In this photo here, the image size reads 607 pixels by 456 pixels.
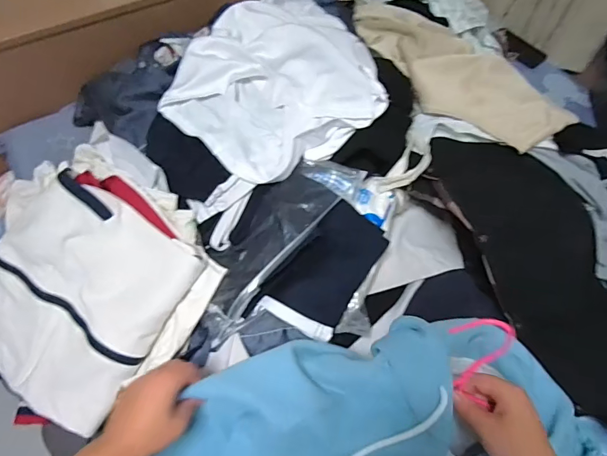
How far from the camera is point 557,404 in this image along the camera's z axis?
20.24 inches

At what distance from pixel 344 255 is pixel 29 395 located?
512mm

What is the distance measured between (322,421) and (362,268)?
21.4cm

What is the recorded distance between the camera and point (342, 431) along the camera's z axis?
45.2 cm

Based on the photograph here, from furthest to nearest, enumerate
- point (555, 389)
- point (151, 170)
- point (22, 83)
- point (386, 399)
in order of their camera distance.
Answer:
point (22, 83), point (151, 170), point (555, 389), point (386, 399)

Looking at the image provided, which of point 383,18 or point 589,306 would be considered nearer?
point 589,306

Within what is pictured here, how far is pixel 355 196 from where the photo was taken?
0.630m

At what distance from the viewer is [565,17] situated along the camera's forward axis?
107.6cm

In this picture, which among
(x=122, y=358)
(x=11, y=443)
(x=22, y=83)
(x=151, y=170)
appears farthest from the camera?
(x=11, y=443)

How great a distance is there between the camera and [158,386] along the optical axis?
1.473 ft

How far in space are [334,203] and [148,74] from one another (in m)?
0.433

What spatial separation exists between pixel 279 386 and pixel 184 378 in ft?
0.358

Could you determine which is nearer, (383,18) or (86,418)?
(86,418)

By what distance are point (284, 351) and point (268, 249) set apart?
16.2 cm

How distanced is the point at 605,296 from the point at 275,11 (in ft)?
2.558

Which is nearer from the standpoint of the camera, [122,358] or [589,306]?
[122,358]

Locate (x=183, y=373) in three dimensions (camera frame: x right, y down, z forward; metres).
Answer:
(-0.136, 0.165, 0.468)

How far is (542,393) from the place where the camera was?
0.522 metres

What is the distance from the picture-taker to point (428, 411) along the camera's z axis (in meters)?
0.426

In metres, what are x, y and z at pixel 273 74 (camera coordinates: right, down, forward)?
(-0.053, -0.265, 0.703)

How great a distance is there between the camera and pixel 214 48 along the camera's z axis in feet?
2.426

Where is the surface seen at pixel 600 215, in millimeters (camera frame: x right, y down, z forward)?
(548, -24, 751)

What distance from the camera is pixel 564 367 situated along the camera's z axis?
695 millimetres
